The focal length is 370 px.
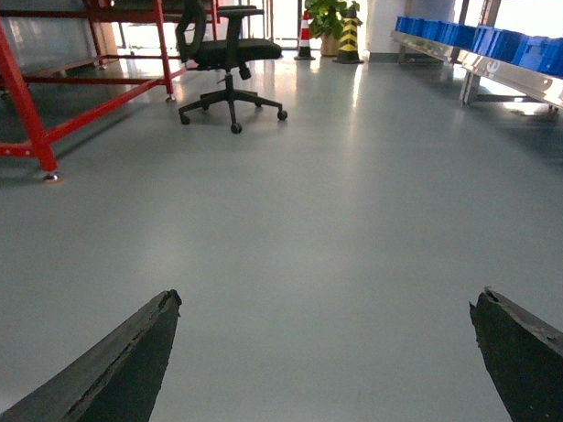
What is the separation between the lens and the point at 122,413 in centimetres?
7.6

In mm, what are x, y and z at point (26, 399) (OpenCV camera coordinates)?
(-46, 34, 66)

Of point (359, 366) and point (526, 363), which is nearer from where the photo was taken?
point (526, 363)

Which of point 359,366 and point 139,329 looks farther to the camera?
point 359,366

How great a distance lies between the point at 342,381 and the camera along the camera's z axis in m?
0.729

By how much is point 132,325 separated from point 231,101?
2233mm

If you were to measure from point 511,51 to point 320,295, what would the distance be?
1895 mm

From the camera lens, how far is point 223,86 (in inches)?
125.53

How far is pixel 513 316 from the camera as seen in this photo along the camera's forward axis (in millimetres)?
82

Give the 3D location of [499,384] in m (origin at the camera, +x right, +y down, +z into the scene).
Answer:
(0.053, 0.043, 0.087)

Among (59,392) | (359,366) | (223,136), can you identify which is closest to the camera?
(59,392)

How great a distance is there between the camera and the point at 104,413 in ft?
0.233

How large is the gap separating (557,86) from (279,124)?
1.379m

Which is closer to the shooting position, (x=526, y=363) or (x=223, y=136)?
(x=526, y=363)

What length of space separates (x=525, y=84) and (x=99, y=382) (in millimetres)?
2134

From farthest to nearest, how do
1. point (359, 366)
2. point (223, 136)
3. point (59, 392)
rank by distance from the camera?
point (223, 136)
point (359, 366)
point (59, 392)

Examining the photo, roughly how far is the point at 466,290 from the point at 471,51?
6.307 ft

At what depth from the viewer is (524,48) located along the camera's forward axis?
1782 millimetres

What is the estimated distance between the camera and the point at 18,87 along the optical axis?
135.8 cm

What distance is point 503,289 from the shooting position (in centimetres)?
95.3

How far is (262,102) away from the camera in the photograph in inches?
90.80

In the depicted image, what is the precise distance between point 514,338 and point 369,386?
72.5 cm

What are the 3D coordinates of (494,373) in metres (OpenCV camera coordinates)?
(0.053, 0.040, 0.089)
